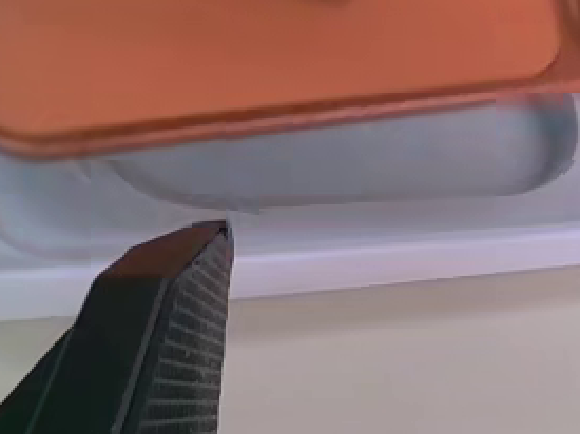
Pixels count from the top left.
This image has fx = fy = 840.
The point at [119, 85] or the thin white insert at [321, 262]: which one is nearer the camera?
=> The point at [119, 85], I think.
